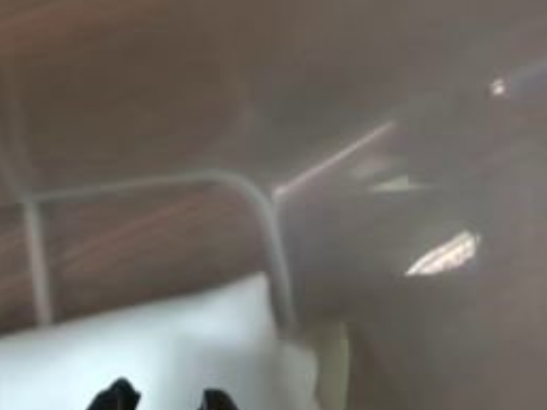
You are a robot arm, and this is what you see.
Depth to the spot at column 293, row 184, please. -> ~219 mm
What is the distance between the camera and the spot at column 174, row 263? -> ~214 mm
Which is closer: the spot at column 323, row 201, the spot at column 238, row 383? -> The spot at column 238, row 383
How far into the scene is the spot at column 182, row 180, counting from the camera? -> ~220 mm
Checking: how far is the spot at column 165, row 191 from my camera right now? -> ~218 mm
